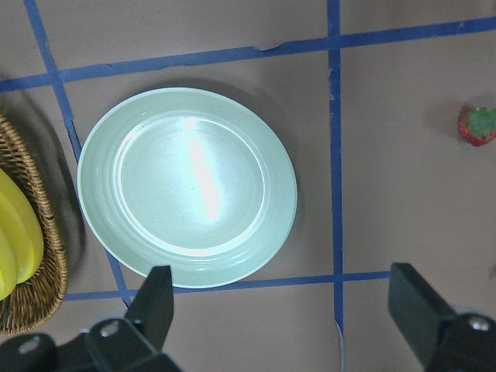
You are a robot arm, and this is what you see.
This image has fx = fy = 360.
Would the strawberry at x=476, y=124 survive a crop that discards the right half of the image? no
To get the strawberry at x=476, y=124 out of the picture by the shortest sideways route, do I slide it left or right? right
